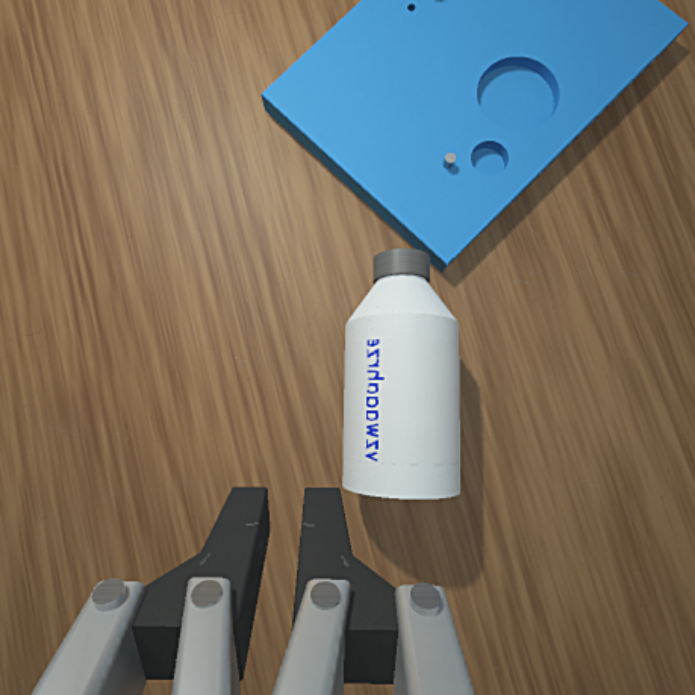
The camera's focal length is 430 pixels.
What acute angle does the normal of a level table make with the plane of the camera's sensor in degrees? 81
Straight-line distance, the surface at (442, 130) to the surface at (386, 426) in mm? 183
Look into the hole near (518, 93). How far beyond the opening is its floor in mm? 7
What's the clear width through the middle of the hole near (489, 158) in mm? 22
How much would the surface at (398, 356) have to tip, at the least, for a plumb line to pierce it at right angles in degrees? 9
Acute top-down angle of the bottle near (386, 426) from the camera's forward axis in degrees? 3
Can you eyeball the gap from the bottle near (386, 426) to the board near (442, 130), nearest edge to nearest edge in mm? 15
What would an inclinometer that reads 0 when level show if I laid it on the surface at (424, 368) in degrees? 14
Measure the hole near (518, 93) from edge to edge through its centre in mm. 49
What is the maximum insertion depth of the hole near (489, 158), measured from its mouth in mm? 7
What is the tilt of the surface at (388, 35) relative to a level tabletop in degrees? 0
